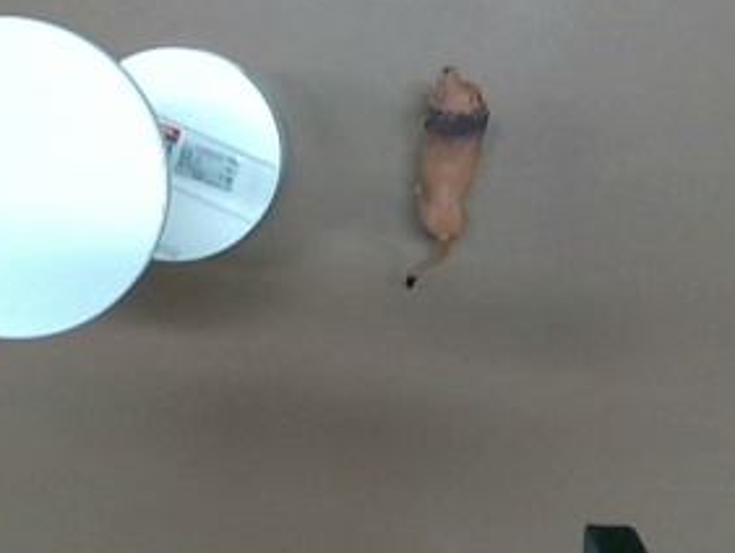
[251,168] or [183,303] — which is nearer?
[251,168]

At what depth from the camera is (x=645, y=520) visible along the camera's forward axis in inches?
24.67

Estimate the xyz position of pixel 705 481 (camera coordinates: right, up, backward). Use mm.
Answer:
(202, -121, -622)

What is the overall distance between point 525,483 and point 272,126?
0.26 m

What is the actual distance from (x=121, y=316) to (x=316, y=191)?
0.14 m

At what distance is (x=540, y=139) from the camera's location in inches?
22.94

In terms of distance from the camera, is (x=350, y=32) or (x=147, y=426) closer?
(x=350, y=32)

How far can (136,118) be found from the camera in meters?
0.35

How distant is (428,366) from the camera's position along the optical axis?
0.61 meters

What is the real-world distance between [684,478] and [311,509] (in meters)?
0.22

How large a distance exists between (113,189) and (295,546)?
33.3cm

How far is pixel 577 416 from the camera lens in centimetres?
61.4

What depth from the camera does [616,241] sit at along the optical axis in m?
0.59

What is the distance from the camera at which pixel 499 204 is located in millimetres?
590

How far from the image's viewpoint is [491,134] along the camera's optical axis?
1.909 ft

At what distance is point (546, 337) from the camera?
60.5 centimetres

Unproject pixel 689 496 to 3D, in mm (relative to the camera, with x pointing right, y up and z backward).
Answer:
(193, -131, -624)

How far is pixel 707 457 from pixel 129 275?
39.9cm

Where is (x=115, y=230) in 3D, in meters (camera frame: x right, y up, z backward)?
(-0.091, 0.017, -0.364)

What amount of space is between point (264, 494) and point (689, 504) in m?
0.26

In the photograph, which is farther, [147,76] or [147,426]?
[147,426]
